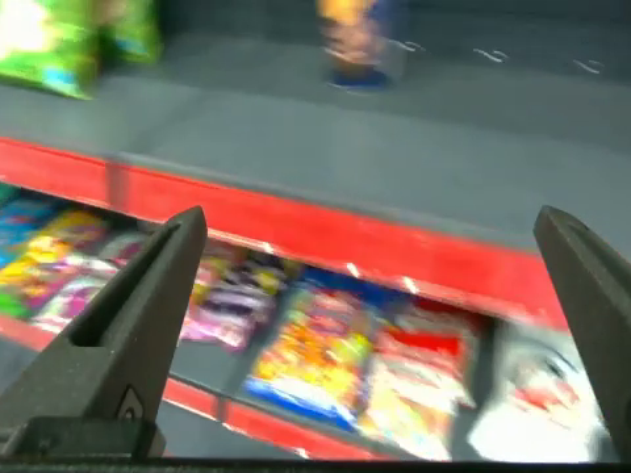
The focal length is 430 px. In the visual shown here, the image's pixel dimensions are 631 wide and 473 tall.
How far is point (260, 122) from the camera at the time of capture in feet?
1.257

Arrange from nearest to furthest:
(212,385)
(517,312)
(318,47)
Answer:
(517,312)
(318,47)
(212,385)

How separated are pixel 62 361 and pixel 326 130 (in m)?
0.320

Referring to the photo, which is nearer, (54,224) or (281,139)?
(281,139)

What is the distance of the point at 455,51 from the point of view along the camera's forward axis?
0.481 m

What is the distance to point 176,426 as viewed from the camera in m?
0.976

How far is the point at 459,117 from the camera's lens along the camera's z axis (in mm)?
386

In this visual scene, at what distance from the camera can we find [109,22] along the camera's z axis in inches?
19.48

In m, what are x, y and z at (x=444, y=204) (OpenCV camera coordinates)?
(0.087, -0.021, 0.287)

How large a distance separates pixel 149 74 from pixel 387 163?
30.6 cm

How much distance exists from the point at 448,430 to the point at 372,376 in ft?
0.405

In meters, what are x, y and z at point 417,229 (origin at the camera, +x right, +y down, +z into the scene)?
(0.065, -0.004, 0.272)

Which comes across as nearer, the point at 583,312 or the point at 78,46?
the point at 583,312

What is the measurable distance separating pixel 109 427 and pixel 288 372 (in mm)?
585

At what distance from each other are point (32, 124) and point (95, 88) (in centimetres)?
8.6

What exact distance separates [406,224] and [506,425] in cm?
43.4

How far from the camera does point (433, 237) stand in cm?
26.8

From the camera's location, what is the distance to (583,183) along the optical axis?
30.2cm

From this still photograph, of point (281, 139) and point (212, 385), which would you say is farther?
point (212, 385)

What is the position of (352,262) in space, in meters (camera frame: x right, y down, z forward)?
(0.026, 0.018, 0.293)

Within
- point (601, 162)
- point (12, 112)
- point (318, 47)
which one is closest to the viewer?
point (601, 162)

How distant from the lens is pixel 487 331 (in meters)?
0.695

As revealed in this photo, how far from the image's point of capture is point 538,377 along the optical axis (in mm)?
575
